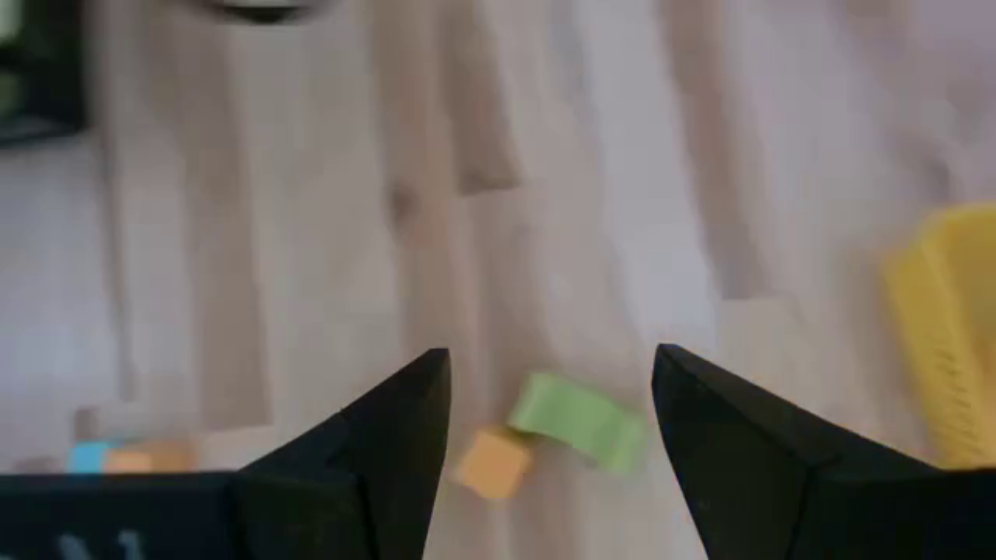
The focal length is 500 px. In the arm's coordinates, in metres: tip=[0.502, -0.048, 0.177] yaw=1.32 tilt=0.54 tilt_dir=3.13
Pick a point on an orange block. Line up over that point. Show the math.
Orange block: at (495, 461)
Spot straight below the gripper: (569, 367)
Offset right in the picture ≈ -0.037 m
Offset up in the picture ≈ -0.047 m
Picture right, in the arm's axes = (cos(yaw), sin(yaw)) = (cos(1.32), sin(1.32)) = (0.248, 0.969)
Picture up, in the arm's axes = (-sin(yaw), cos(yaw)) = (-0.969, 0.248)
Move = offset right × picture right + offset up × picture up = -0.037 × (0.248, 0.969) + (-0.047) × (-0.969, 0.248) = (0.036, -0.048) m
Goal = tip + move = (0.502, -0.048) + (0.036, -0.048) = (0.538, -0.096) m
Length of the move = √(0.036² + (-0.048)²) = 0.060 m
Lined up to begin with (within 0.02 m)? 0.060 ≥ 0.02, so no
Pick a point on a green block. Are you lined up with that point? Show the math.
Green block: at (565, 413)
Spot straight below the gripper: (569, 367)
Offset right in the picture ≈ -0.001 m
Offset up in the picture ≈ -0.023 m
Picture right, in the arm's axes = (cos(yaw), sin(yaw)) = (cos(1.32), sin(1.32)) = (0.248, 0.969)
Picture up, in the arm's axes = (-sin(yaw), cos(yaw)) = (-0.969, 0.248)
Move = offset right × picture right + offset up × picture up = -0.001 × (0.248, 0.969) + (-0.023) × (-0.969, 0.248) = (0.022, -0.007) m
Goal = tip + move = (0.502, -0.048) + (0.022, -0.007) = (0.524, -0.055) m
Length of the move = √(0.022² + (-0.007)²) = 0.023 m
Lined up (within 0.02 m)? 0.023 ≥ 0.02, so no
